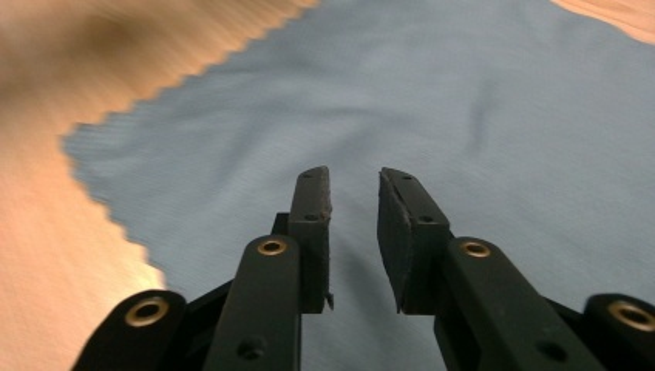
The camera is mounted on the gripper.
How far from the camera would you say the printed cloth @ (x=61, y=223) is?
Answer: not in frame
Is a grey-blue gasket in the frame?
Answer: nope
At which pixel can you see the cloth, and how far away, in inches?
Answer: (x=431, y=99), 6.4in
